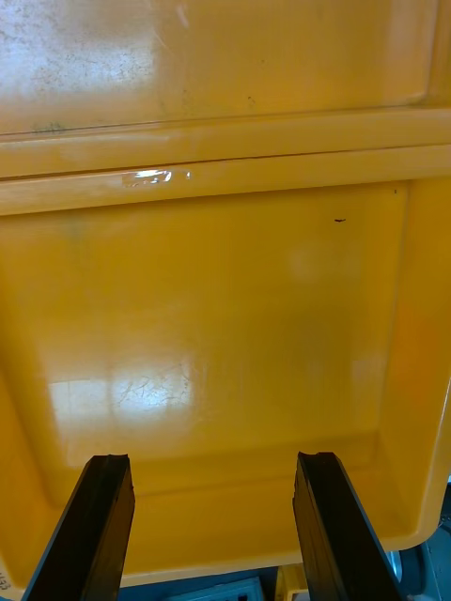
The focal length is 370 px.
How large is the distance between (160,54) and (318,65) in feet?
0.299

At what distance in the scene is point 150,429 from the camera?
0.308 m

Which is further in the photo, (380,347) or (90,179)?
(380,347)

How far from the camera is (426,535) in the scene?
288 mm

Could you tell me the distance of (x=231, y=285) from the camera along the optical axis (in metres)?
0.262

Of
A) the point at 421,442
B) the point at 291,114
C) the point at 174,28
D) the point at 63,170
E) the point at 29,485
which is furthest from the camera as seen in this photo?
the point at 29,485

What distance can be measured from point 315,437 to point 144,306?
0.193m

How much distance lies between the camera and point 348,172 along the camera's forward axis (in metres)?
0.175

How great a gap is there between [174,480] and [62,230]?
9.41 inches

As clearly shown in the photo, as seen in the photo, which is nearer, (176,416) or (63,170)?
(63,170)

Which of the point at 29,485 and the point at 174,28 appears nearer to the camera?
the point at 174,28

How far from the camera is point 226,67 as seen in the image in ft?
0.689

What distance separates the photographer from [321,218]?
9.79 inches

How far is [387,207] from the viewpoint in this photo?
0.818ft

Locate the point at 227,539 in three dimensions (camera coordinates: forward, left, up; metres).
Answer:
(0.304, -0.009, -0.207)

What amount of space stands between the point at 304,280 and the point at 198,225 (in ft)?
0.282

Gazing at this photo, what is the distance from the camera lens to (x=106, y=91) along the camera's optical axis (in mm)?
210

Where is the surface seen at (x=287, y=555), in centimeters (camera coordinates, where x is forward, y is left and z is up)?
(29.2, -5.7, -21.1)

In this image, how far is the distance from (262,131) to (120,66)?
0.102 metres

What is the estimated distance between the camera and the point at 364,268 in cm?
26.6

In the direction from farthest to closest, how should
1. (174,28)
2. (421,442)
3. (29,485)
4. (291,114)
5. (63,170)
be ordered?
(29,485), (421,442), (291,114), (174,28), (63,170)

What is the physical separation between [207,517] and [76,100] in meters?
0.335

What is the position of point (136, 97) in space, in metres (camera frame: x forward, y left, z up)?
(0.212, 0.046, 0.113)
